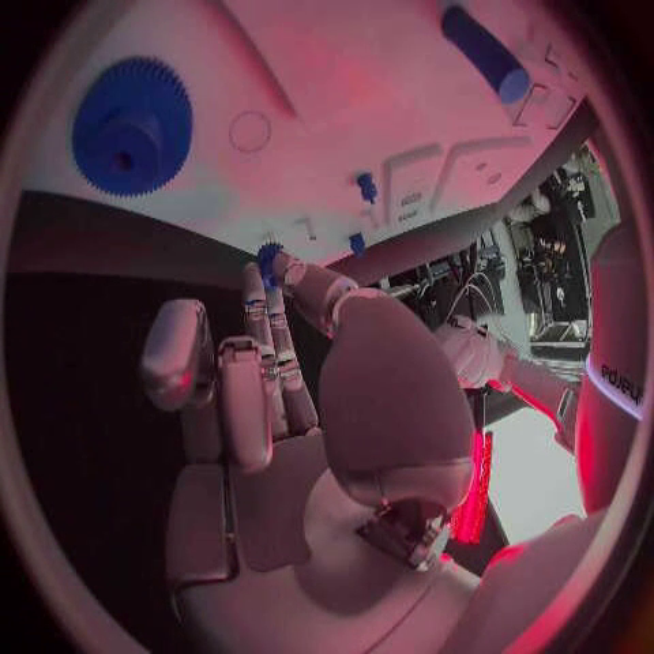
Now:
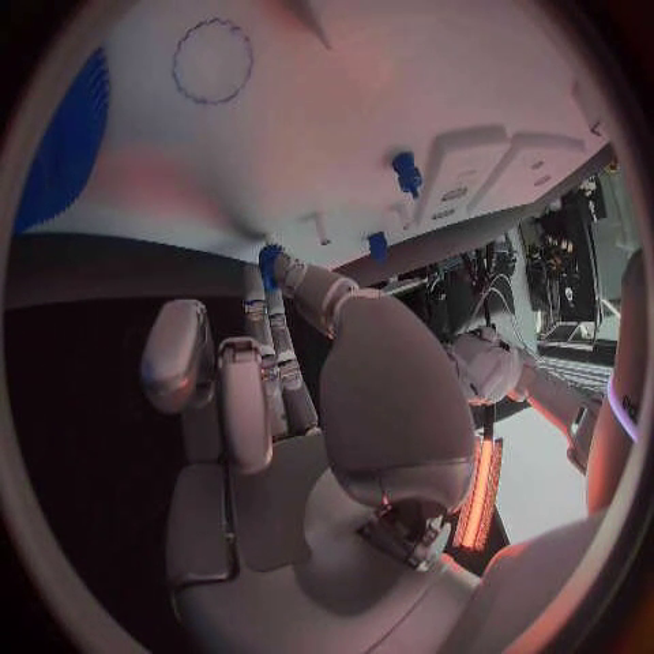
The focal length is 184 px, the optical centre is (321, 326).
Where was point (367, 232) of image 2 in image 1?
[347, 233]
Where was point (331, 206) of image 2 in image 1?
[316, 213]
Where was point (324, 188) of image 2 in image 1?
[310, 200]
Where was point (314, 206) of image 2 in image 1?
[303, 213]
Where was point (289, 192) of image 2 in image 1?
[287, 203]
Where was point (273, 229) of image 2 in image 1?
[273, 230]
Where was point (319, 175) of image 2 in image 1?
[306, 192]
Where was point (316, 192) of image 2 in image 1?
[305, 203]
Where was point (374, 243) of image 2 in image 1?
[354, 242]
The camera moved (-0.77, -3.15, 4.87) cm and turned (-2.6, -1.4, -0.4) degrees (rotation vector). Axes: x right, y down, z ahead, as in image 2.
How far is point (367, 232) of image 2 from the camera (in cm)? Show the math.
Match in image 1: (347, 233)
Lens distortion: too large to triangulate
Depth by eye ≈ 18.4 cm
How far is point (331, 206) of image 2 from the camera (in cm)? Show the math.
Match in image 1: (316, 213)
Lens distortion: too large to triangulate
Depth by eye ≈ 12.3 cm
